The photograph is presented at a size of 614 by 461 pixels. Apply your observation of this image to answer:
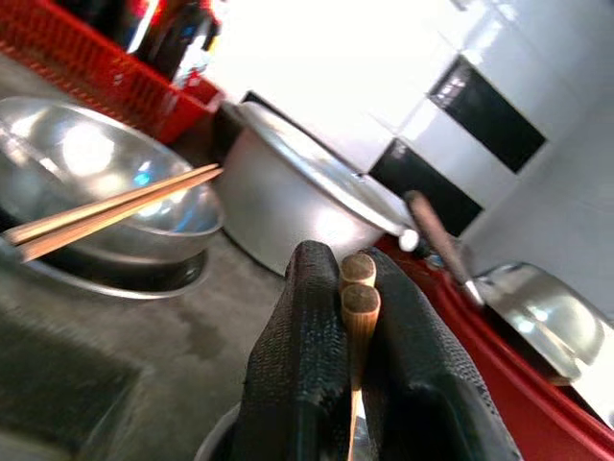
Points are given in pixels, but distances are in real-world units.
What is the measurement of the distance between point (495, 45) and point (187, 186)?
702 mm

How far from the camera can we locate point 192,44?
46.9 centimetres

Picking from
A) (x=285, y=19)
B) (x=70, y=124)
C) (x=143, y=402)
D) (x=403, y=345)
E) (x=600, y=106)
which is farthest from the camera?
(x=600, y=106)

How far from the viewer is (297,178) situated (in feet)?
1.188

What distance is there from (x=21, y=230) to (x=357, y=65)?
25.86 inches

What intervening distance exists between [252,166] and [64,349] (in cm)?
23.7

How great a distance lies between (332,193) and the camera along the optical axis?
0.353 metres

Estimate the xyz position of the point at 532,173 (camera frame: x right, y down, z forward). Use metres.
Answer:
(0.488, -0.112, 0.834)

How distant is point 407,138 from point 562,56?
351 millimetres

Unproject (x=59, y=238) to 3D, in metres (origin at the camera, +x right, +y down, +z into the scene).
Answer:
(-0.096, 0.005, 0.148)

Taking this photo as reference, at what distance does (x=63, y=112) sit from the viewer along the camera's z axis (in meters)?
0.257

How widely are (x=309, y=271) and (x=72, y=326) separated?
0.188 meters

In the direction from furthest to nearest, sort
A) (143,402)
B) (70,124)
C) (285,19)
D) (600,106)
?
(600,106)
(285,19)
(70,124)
(143,402)

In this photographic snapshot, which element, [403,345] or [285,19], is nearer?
[403,345]

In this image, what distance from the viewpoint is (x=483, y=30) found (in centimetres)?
70.6

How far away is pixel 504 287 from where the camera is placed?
0.417m

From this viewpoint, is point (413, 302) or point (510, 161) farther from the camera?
point (510, 161)

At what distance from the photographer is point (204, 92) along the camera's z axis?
62.2cm

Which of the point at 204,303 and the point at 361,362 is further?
the point at 204,303

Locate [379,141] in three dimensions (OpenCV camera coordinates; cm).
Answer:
(14.0, -16.3, 75.4)

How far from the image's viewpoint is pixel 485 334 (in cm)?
37.4

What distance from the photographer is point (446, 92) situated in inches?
29.04

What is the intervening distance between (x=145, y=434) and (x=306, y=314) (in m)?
0.169
